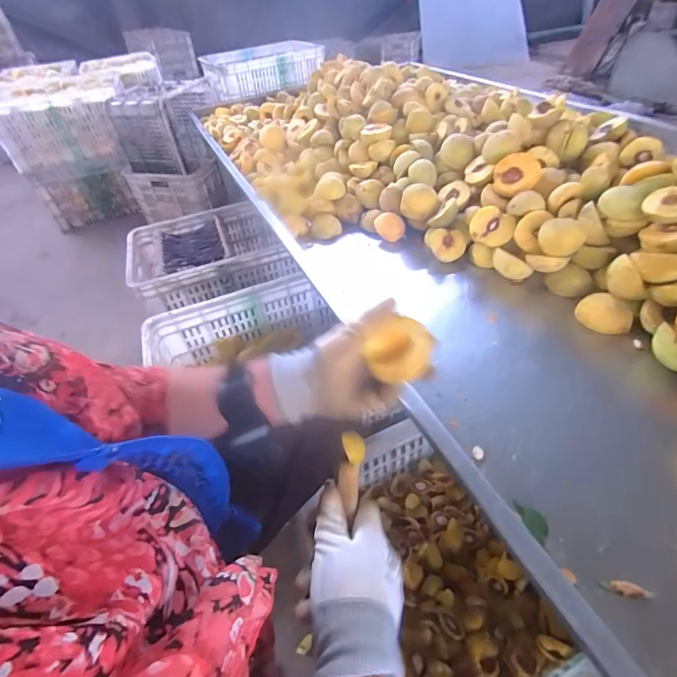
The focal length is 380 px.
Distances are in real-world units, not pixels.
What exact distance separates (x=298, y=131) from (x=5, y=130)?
117.7 cm

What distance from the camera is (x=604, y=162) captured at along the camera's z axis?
0.654 meters

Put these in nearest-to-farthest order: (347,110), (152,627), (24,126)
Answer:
(152,627)
(347,110)
(24,126)

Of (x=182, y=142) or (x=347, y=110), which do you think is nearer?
(x=347, y=110)

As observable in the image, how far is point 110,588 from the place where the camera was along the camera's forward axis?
19.4 cm

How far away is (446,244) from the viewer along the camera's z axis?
703mm

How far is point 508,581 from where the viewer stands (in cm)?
54.3

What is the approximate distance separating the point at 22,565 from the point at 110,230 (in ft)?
6.191

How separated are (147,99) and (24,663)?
1.637m

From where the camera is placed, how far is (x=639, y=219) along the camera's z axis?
567mm

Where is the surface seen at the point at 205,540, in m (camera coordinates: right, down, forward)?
(-0.087, 0.133, 0.249)

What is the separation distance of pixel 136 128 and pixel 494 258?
138.5cm

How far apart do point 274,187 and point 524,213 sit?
57.3cm

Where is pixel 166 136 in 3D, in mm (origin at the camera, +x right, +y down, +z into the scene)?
(-627, -736, 1379)

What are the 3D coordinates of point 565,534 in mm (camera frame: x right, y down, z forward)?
(223, 192, 372)

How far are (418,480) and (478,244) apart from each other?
0.433 meters

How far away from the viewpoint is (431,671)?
476mm

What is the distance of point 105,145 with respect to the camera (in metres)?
1.543

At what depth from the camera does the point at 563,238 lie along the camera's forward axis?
584mm

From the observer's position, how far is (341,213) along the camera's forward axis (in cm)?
83.6

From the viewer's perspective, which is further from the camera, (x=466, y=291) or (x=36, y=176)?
(x=36, y=176)

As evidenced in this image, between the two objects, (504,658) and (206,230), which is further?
(206,230)

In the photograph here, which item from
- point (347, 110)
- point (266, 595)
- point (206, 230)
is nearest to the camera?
point (266, 595)
